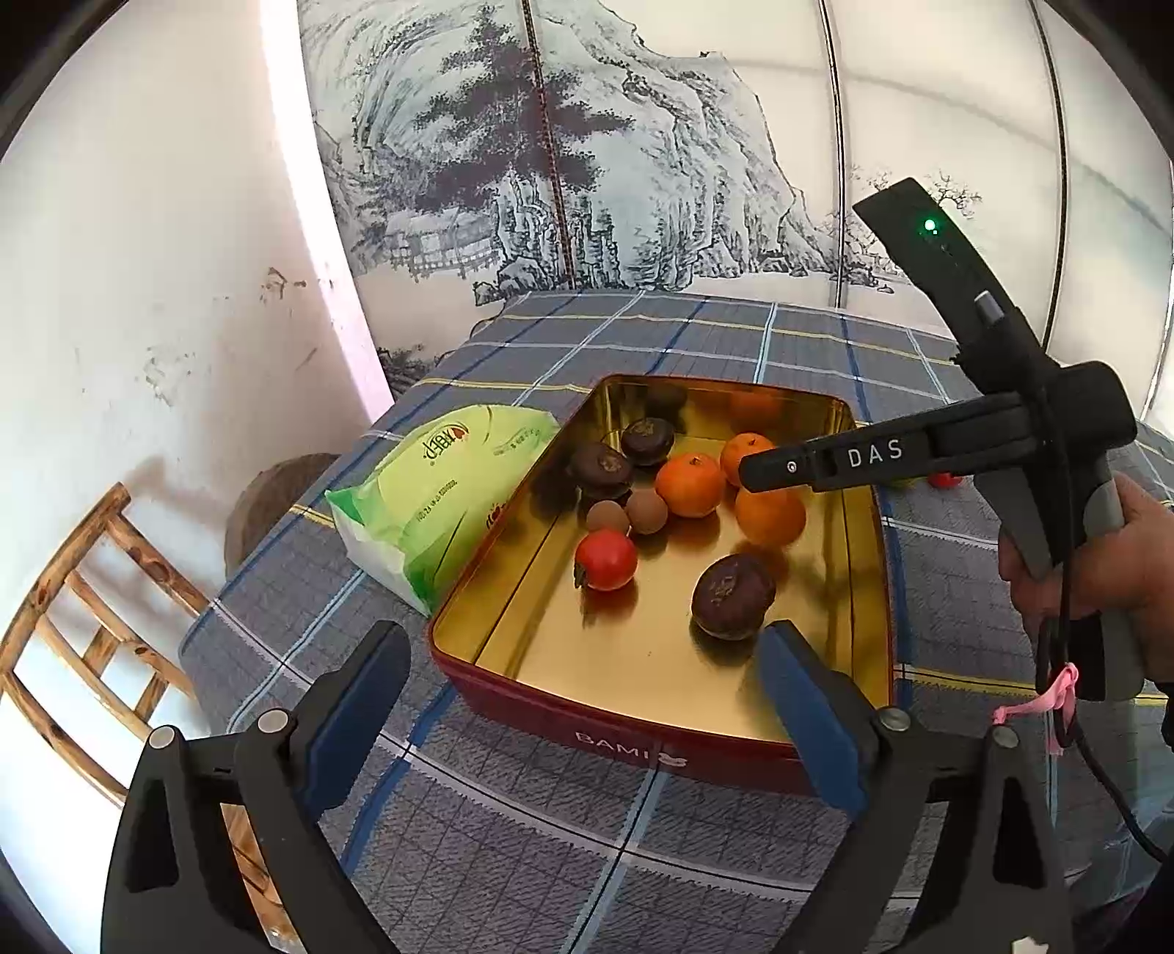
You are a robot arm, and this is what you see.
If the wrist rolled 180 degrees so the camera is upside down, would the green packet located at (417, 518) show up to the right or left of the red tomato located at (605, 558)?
right
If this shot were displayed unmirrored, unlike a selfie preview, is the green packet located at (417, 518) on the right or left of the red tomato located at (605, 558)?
left
